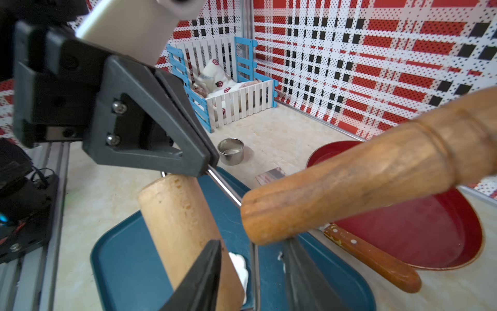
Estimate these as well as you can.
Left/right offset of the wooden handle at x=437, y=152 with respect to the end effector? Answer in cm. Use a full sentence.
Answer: Laterally, the wooden handle at x=437, y=152 lies away from the gripper tips by 6.4 cm to the right.
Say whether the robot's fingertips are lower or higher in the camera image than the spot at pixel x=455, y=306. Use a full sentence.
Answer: The robot's fingertips are higher in the camera image.
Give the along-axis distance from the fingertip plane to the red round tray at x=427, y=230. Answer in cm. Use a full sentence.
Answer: Projected onto the approach axis, the distance from the fingertips to the red round tray at x=427, y=230 comes to 16.0 cm.
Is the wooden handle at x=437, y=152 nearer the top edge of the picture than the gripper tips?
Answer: Yes.
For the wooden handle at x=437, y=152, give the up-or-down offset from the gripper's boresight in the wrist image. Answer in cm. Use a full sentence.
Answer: Looking through the wrist camera, the vertical separation between the gripper's forward line and the wooden handle at x=437, y=152 is 6.1 cm up.
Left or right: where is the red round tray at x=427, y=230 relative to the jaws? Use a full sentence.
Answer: The lateral correction needed for the red round tray at x=427, y=230 is to the right.
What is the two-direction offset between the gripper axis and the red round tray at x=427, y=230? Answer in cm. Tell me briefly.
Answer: It's 31.6 cm to the right and 16.6 cm down.
